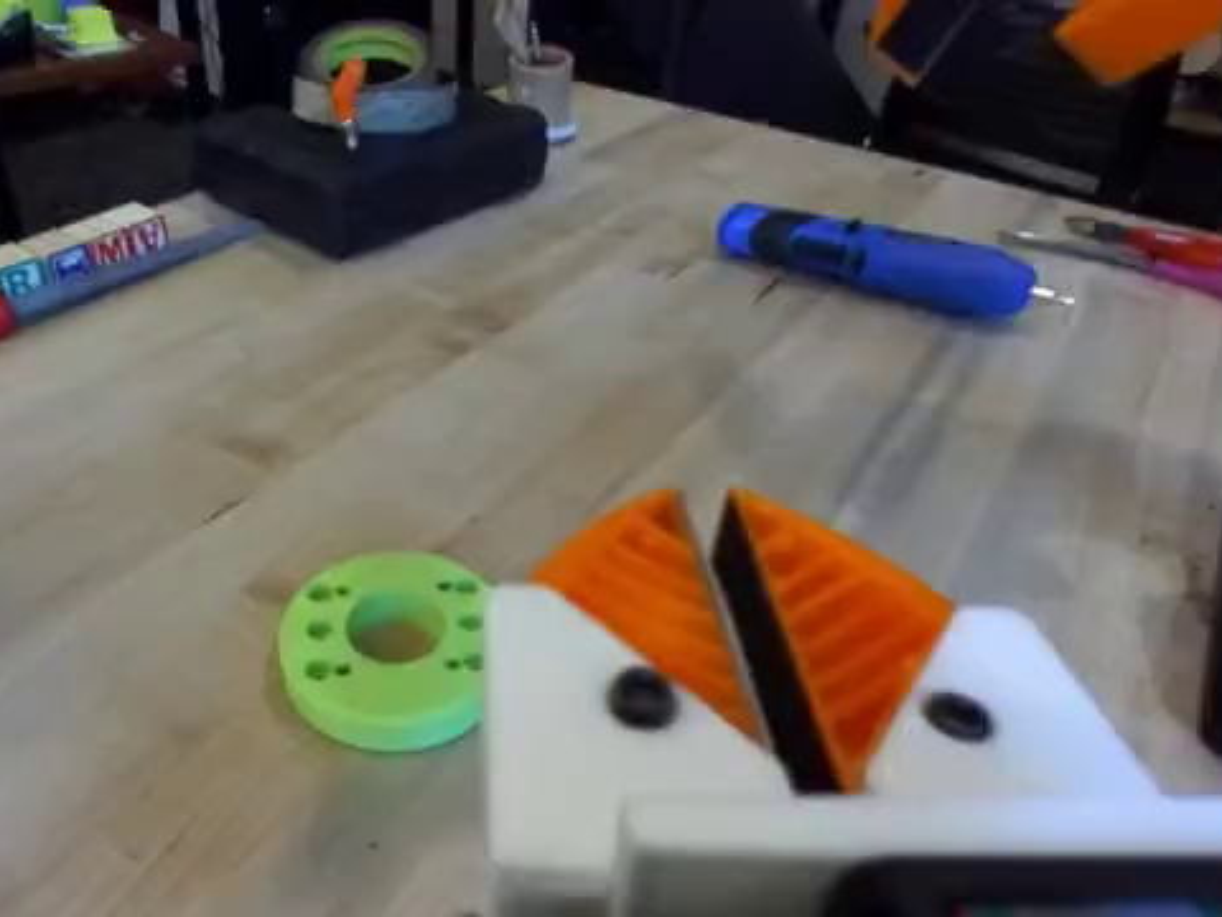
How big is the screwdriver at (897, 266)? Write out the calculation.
Real span ≈ 20.6 cm
Edges: (716, 230), (1033, 293)
Span in the image = sqrt((1033 - 716)^2 + (293 - 230)^2) = 323 px
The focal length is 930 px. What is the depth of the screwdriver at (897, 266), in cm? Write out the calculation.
Depth = focal length * real span / span in the image = 930 * 20.6 / 323 = 59.3 cm
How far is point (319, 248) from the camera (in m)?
0.649
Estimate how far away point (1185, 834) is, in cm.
8.5
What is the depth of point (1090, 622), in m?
0.398
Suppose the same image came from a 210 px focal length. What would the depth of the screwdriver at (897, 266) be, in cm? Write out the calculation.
Depth = focal length * real span / span in the image = 210 * 20.6 / 323 = 13.4 cm
